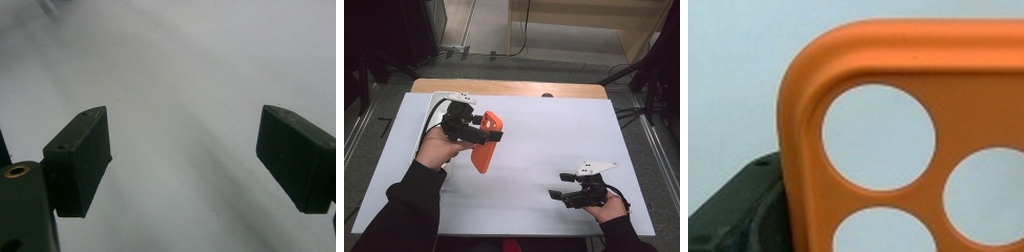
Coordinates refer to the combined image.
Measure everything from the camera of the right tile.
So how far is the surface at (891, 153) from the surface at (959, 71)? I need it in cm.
25.8 centimetres
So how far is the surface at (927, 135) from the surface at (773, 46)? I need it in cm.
12.5 centimetres
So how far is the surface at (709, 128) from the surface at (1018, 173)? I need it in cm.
20.1 centimetres
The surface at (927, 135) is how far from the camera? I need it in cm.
34.0 centimetres
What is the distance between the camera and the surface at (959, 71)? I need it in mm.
69 millimetres
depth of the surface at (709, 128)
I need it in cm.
31.8 centimetres
